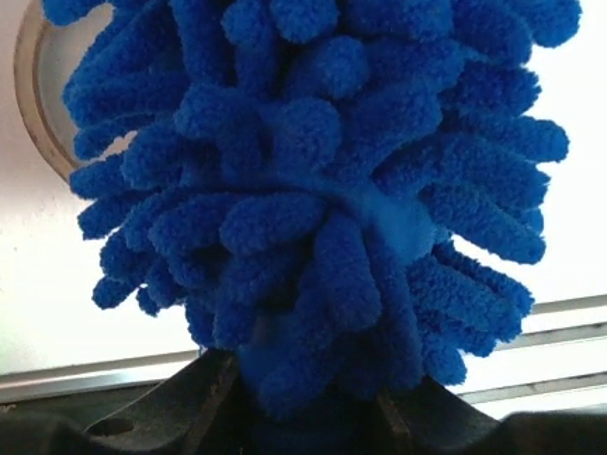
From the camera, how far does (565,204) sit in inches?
9.59

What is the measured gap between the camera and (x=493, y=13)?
3.58 inches

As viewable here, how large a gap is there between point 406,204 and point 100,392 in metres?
0.20

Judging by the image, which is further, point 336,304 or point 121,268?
point 121,268

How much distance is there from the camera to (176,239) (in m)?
0.09

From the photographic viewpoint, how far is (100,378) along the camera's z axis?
0.24 metres

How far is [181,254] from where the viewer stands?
9.6 centimetres

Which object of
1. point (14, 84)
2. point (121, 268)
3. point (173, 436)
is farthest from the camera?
point (14, 84)

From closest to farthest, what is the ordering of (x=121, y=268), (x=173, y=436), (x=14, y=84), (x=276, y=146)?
1. (x=173, y=436)
2. (x=276, y=146)
3. (x=121, y=268)
4. (x=14, y=84)

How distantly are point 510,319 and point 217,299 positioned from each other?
53mm

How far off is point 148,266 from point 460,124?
2.59 inches

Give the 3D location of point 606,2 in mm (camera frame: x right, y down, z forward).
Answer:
(118, -88, 217)

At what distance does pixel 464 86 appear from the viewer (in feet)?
0.31

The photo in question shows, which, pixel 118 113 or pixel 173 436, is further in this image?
pixel 118 113

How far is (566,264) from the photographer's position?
254mm

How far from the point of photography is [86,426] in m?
0.24

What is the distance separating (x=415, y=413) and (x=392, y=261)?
2.5 cm

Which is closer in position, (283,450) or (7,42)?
(283,450)

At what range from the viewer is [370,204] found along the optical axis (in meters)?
0.09

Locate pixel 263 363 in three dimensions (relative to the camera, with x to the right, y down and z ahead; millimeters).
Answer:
(-7, 24, 98)

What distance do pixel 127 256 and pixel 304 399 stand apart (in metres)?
0.05

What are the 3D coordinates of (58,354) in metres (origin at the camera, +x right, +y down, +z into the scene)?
(-0.107, 0.056, 0.238)
